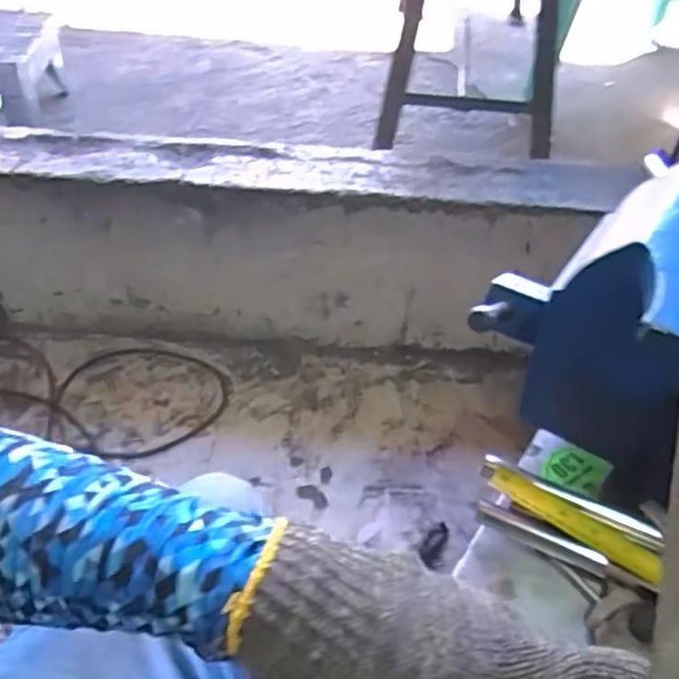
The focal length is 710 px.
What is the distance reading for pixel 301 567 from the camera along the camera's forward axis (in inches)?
10.16

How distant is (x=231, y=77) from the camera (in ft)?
5.396

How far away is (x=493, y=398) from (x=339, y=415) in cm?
28.8

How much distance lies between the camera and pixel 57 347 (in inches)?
56.41

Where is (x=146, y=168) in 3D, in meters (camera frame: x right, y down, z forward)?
(-0.323, -0.285, 1.211)

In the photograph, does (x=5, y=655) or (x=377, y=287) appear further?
(x=377, y=287)

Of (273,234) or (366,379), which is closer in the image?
(273,234)

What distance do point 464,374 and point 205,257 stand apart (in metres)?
0.538

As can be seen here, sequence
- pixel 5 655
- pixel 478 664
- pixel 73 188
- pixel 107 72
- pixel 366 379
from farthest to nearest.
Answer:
pixel 107 72 > pixel 366 379 > pixel 73 188 > pixel 5 655 > pixel 478 664

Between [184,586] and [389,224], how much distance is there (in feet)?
3.198

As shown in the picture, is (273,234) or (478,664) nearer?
(478,664)

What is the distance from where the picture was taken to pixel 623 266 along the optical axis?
0.453 m

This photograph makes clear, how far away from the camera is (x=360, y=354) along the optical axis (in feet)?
4.648

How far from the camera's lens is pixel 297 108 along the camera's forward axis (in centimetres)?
157.3

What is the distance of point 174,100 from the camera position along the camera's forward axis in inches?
61.76

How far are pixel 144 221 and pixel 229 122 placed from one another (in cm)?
38.4

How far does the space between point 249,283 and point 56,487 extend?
3.366ft

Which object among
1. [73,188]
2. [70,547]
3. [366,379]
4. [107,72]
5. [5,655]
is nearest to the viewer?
[70,547]

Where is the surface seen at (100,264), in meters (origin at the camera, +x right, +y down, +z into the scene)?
(-0.428, -0.133, 1.295)

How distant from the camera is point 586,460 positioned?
2.017 feet

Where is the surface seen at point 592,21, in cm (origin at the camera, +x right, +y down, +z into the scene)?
(52.6, -65.8, 150.1)

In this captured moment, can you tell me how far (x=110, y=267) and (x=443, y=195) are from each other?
60.8cm

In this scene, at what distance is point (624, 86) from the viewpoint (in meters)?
1.613
